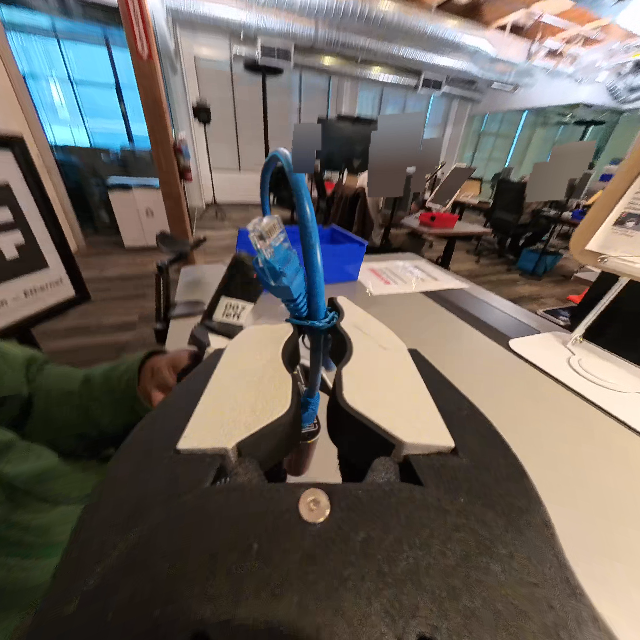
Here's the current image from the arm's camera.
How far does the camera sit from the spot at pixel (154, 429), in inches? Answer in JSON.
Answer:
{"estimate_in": 2.7}
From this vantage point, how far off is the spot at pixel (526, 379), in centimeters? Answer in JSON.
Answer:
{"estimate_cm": 41.5}
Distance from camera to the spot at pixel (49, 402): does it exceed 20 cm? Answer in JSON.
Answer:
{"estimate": true}
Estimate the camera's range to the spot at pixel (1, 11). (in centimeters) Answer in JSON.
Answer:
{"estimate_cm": 306.8}
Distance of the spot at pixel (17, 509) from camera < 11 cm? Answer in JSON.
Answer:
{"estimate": false}
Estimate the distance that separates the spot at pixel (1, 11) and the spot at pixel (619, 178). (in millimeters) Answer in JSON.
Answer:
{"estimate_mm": 5900}
